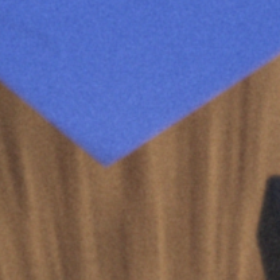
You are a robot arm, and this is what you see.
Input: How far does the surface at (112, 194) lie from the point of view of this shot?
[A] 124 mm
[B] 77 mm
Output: [A] 124 mm
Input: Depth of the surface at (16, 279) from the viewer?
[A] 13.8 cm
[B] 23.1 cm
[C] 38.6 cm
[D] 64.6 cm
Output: [A] 13.8 cm
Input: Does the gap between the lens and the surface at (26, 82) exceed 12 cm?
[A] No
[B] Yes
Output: [A] No
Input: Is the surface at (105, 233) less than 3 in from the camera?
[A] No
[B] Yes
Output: [A] No
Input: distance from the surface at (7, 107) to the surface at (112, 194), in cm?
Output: 2.5 cm
